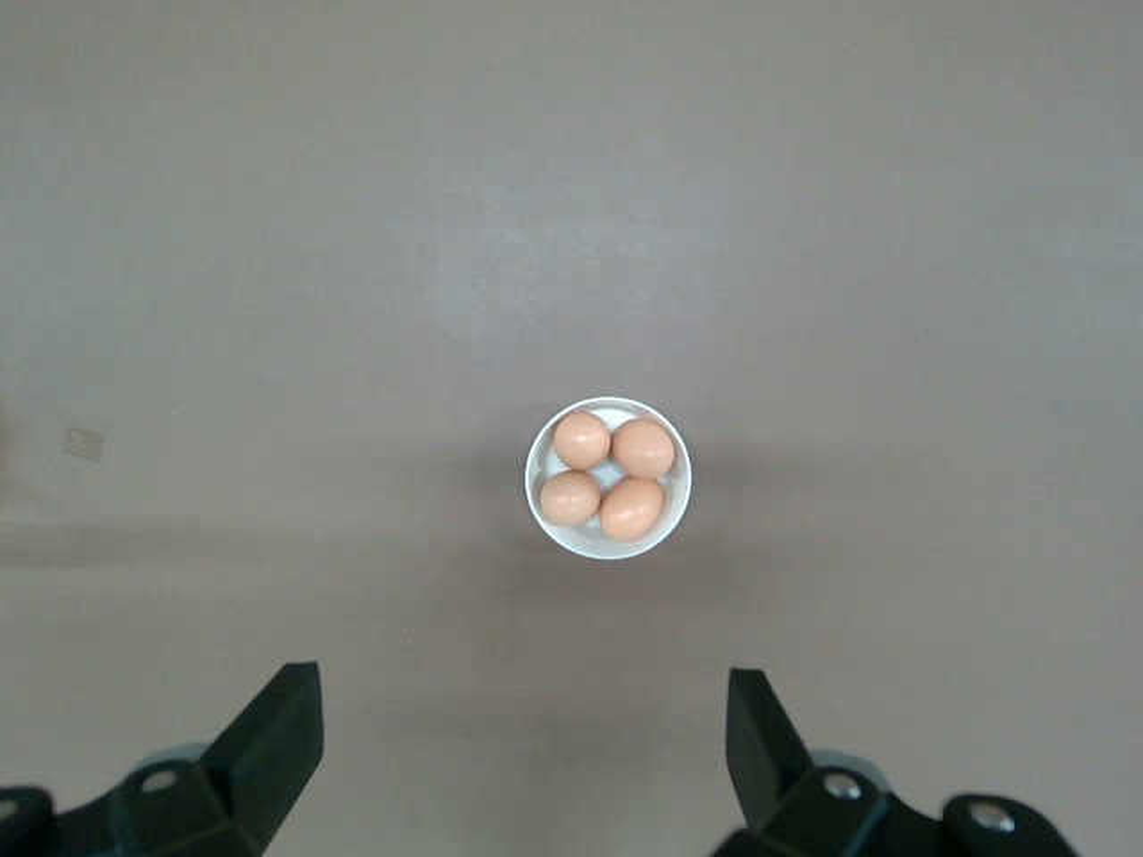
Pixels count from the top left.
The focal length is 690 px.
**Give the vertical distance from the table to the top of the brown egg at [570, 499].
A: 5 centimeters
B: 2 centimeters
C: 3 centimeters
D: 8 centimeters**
A: 5 centimeters

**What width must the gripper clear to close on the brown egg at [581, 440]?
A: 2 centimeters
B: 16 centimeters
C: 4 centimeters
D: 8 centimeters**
C: 4 centimeters

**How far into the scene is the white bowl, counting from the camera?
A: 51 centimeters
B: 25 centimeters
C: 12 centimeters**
A: 51 centimeters

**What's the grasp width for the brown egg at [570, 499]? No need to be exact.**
4 centimeters.

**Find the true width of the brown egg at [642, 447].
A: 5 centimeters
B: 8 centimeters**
A: 5 centimeters

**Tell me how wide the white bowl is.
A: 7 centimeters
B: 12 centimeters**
B: 12 centimeters

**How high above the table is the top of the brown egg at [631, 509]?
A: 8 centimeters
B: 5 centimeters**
B: 5 centimeters

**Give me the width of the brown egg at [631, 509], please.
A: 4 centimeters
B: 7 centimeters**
A: 4 centimeters

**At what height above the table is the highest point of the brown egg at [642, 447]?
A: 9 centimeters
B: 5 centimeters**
B: 5 centimeters

